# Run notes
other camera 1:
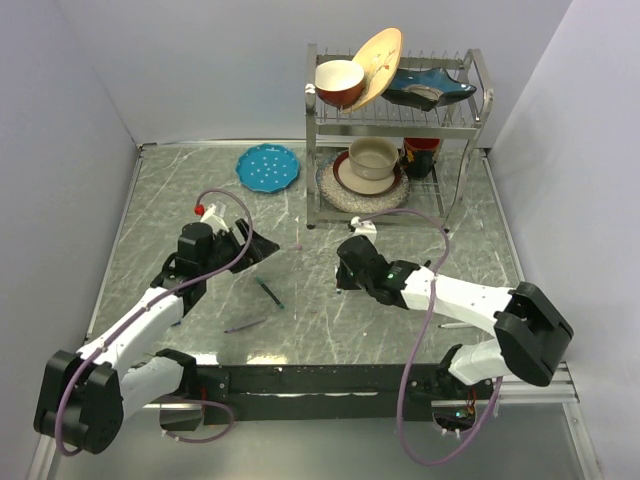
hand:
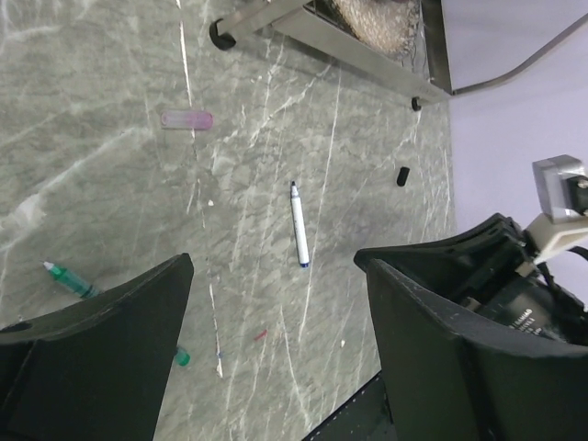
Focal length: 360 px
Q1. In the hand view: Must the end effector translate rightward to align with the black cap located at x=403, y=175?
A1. Yes.

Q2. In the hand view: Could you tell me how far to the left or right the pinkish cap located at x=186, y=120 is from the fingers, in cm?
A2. 7.3 cm to the left.

